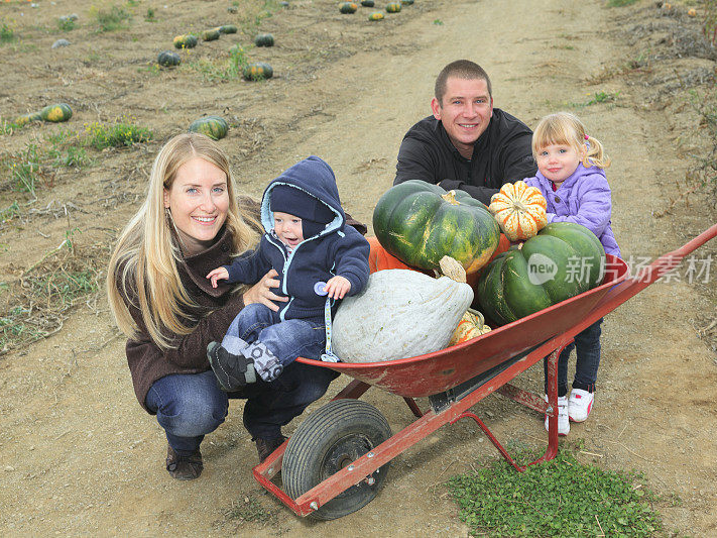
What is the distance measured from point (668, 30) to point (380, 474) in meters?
12.0

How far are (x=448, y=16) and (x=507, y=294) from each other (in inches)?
616

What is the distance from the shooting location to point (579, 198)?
372 cm

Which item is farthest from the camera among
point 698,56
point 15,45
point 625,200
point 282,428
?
point 15,45

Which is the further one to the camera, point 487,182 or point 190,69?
point 190,69

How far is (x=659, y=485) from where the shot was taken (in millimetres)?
3415

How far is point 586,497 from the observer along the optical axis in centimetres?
329

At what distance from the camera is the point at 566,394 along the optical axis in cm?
395

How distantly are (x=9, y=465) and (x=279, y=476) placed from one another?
1655mm

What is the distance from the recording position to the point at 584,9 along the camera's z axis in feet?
53.6

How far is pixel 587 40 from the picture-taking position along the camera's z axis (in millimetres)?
13125

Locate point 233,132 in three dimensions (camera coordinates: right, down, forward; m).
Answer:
(-1.79, -1.95, 9.21)

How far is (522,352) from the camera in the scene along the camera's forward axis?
3.27 metres

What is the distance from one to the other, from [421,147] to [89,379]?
293 cm

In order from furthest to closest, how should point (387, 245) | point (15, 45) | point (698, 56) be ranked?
1. point (15, 45)
2. point (698, 56)
3. point (387, 245)

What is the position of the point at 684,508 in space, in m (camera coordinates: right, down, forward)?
(1.62, 1.19, 3.25)

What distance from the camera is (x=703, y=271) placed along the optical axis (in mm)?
5431

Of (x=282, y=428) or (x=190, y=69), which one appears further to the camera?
(x=190, y=69)

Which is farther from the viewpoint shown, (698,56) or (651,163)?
(698,56)

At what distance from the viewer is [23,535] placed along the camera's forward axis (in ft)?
11.0

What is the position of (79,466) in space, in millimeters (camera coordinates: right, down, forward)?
(-1667, 1180, 3830)

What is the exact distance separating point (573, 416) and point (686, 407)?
0.73m

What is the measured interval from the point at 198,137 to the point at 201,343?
1.07 metres
